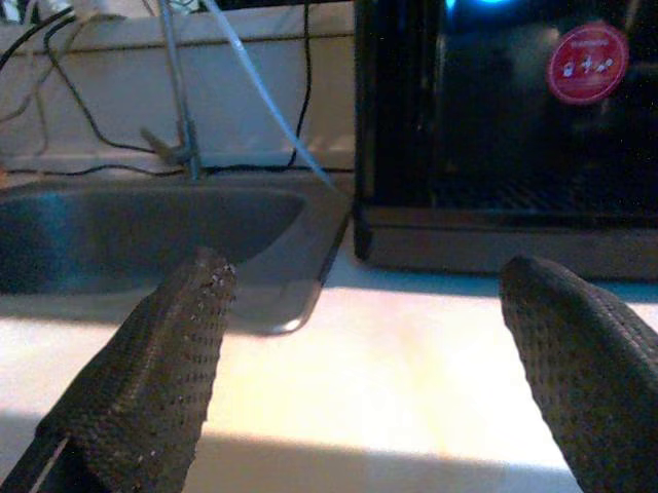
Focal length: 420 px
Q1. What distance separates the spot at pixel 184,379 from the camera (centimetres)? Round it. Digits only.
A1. 7

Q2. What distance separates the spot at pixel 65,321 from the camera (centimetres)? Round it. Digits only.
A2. 24

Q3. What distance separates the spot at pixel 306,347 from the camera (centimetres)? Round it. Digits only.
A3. 21

